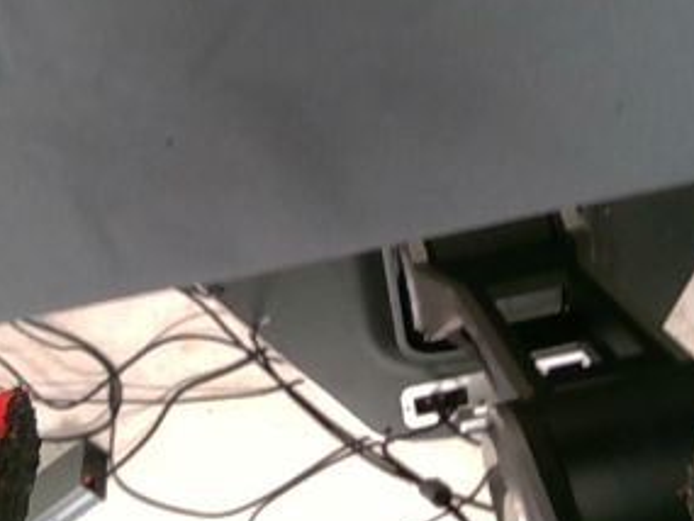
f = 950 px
**Question:** Can you estimate how far the spot at pixel (410, 278) is from the rig at (653, 519), in inches? Just the number.
**Answer:** 16.3

**Question:** Identify whichever of the rig at (653, 519) and the spot at pixel (79, 242) lies farther from the camera.
**Answer:** rig at (653, 519)

**Question:** If I'm looking through this camera, how far away is the spot at pixel (476, 62), in inches? Just the number.
**Answer:** 9.1

**Question:** Work out whether the spot at pixel (23, 239) or the spot at pixel (410, 278) is the more distant one.
**Answer:** spot at pixel (410, 278)

**Question:** How much distance separates the camera from the spot at pixel (132, 400), in inches? Just the number.
**Answer:** 56.0

**Question:** distance from camera to the spot at pixel (79, 171), in inches? Just the number.
**Answer:** 9.1

